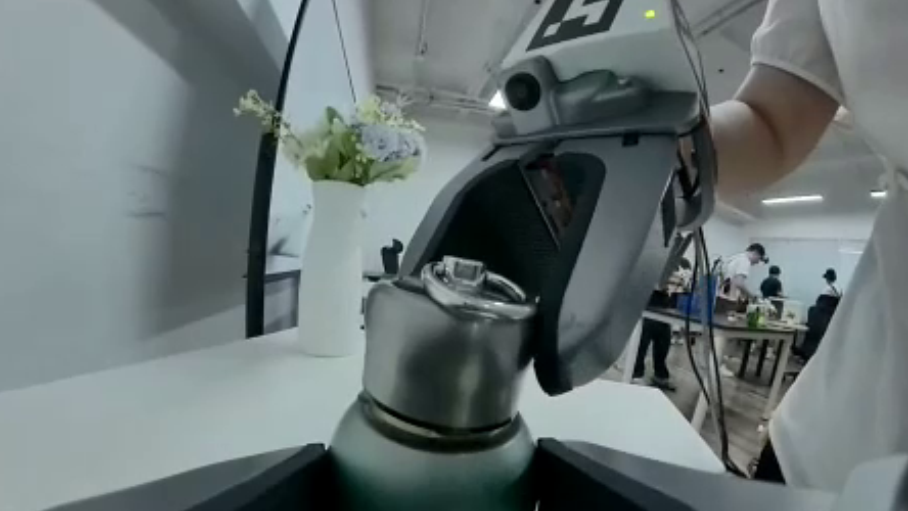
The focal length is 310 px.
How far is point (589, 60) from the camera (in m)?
0.109
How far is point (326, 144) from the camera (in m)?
0.364
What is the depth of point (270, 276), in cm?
68.9
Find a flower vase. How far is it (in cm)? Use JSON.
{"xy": [332, 266], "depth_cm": 41.3}
